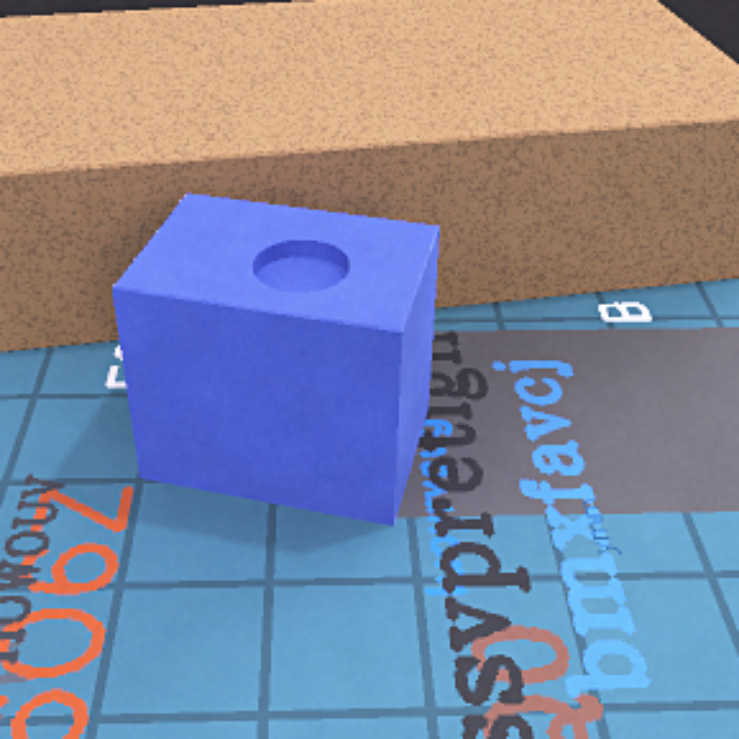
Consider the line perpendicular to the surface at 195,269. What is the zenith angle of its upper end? 0°
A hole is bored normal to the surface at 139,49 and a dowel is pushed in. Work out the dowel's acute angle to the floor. 90°
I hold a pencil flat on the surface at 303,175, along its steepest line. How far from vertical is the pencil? 0°
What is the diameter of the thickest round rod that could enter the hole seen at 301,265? 0.8 in
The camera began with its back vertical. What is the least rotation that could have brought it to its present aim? 38°
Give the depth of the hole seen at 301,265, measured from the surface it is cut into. 0.2 in
